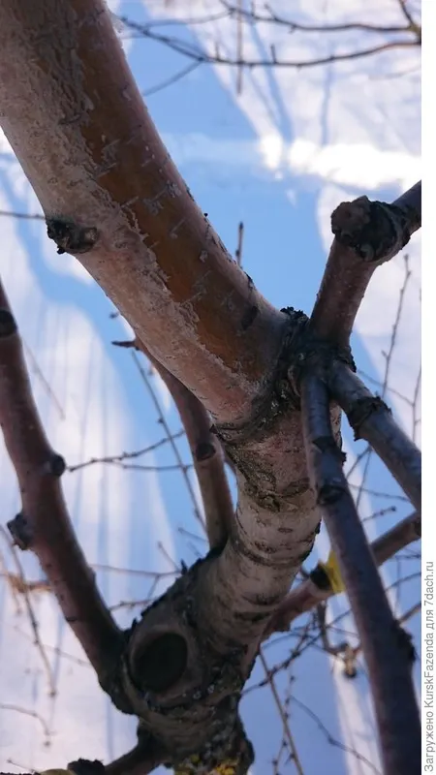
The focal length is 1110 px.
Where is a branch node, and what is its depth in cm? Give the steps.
Location: (371, 229)
Edge pixels: (331, 215), (408, 240)
Span in the image = sqrt((408 - 331)^2 + (240 - 215)^2) = 81 px
Physical span ≈ 5.4 cm
Distance from the camera = focal length * physical span / span in the image = 1110 * 5.4 / 81 = 74.0 cm
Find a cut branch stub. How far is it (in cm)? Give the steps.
Location: (360, 258)
Edge pixels: (318, 333), (417, 184)
Span in the image = sqrt((417 - 318)^2 + (333 - 184)^2) = 179 px
Physical span ≈ 12.2 cm
Distance from the camera = focal length * physical span / span in the image = 1110 * 12.2 / 179 = 75.7 cm
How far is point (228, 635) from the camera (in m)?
1.044
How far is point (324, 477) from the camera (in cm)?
70.1
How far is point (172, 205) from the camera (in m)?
0.745
